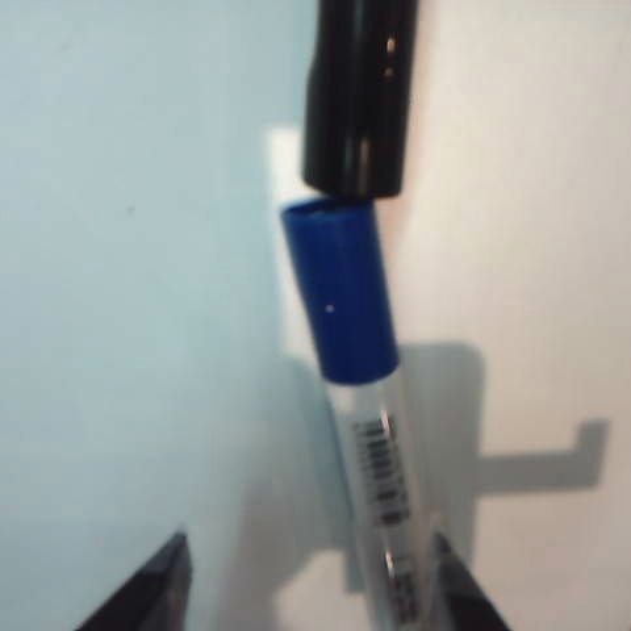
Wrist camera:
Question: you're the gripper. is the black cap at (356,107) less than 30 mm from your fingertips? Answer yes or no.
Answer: no

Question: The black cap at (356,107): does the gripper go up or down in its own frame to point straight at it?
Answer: up

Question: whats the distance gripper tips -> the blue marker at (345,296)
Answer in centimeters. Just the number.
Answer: 4.3

